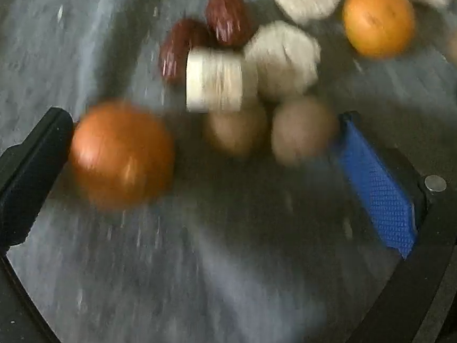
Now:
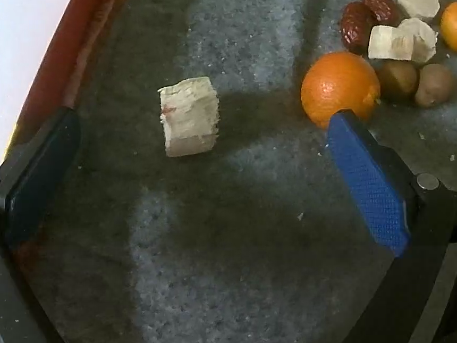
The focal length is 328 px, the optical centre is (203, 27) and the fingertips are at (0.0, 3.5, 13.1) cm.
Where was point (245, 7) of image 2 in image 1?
[50, 47]
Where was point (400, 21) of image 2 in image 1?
[253, 34]
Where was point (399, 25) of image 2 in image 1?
[247, 42]
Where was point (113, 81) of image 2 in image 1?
out of view
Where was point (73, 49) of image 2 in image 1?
out of view
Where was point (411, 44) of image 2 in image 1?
[241, 82]
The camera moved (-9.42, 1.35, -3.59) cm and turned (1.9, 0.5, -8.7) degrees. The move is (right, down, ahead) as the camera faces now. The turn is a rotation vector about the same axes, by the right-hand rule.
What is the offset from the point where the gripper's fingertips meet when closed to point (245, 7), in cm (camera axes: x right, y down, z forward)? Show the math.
Match in image 1: (50, 47)
Lens distortion: large, but it has little effect on this depth
Without the rotation = (50, 47) rotated by (-1.9, -0.5, 8.7) degrees = (44, 34)
Disparity in x = 44 − 245 = -201 px
Pixels from centre = 44 − 203 = -159 px
Depth = (focal length × move right − pixels from centre × move ahead) ÷ disparity = (328 × (-9.42) − (-159) × (-3.59)) ÷ (-201) = (-3089.76 − 570.81) ÷ (-201) = -3660.57 ÷ (-201) = 18.2 cm
Right of the camera = (x − centre x) × depth ÷ focal length = (245 − 203) × 18.2 ÷ 328 = 2.3 cm
Down from the camera = (y − centre y) × depth ÷ focal length = (7 − 27) × 18.2 ÷ 328 = -1.1 cm
Offset = (right, down, depth) − fingertips = (2.3, -1.1, 18.2) − (0.0, 3.5, 13.1) = (2.3, -4.6, 5.1) cm
Would the fingertips close on that exact spot? no
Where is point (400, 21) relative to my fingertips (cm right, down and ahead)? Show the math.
Match in image 1: (253, 34)
Lens distortion: too large to triangulate
Depth by eye ≈ 16.8 cm
Right of the camera ≈ 11.6 cm
Down from the camera ≈ -0.4 cm
Offset = (right, down, depth) − fingertips = (11.6, -0.4, 16.8) − (0.0, 3.5, 13.1) = (11.6, -3.9, 3.7) cm
Would the fingertips close on that exact spot? no
